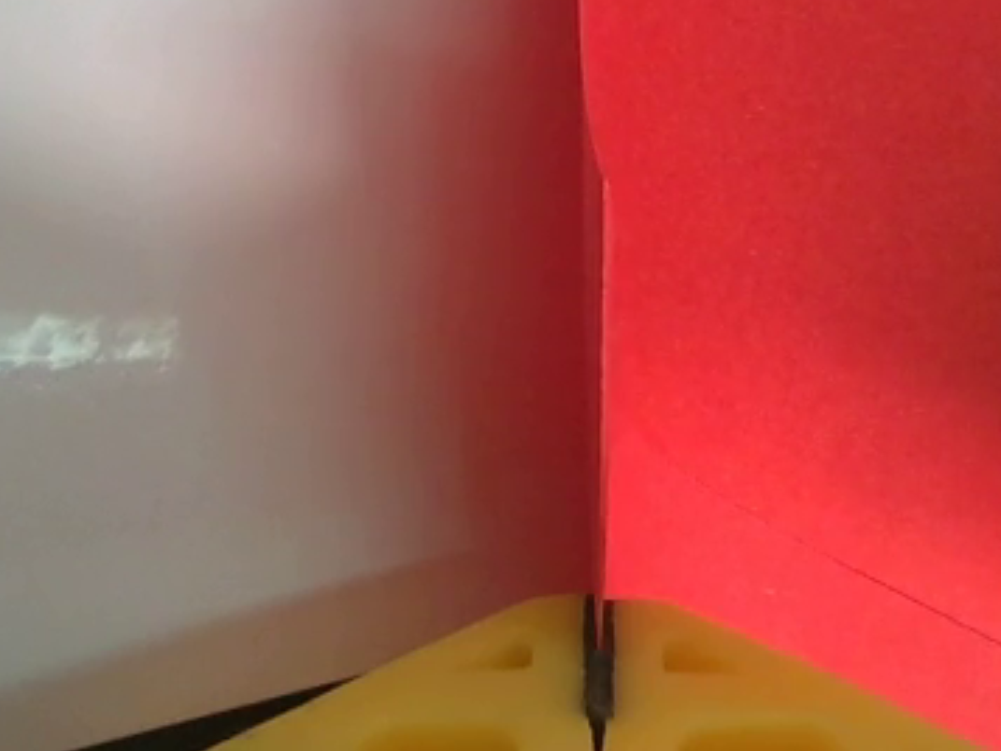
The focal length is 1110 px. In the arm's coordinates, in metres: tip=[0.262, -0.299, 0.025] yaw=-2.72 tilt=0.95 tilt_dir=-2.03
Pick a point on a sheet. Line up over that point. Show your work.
Sheet: at (845, 189)
Where the gripper would land: (473, 623)
Error right in the image ≈ 0.050 m
Error up in the image ≈ 0.046 m
Image right, in the arm's axes = (cos(yaw), sin(yaw)) = (cos(-2.72), sin(-2.72)) = (-0.912, -0.409)
Image up, in the arm's axes = (-sin(yaw), cos(yaw)) = (0.409, -0.912)
Move = error right × image right + error up × image up = 0.050 × (-0.912, -0.409) + 0.046 × (0.409, -0.912) = (-0.027, -0.062) m
Goal = tip + move = (0.262, -0.299) + (-0.027, -0.062) = (0.235, -0.361) m
Length of the move = √((-0.027)² + (-0.062)²) = 0.068 m
Lined up to begin with (within 0.02 m)? 0.068 ≥ 0.02, so no
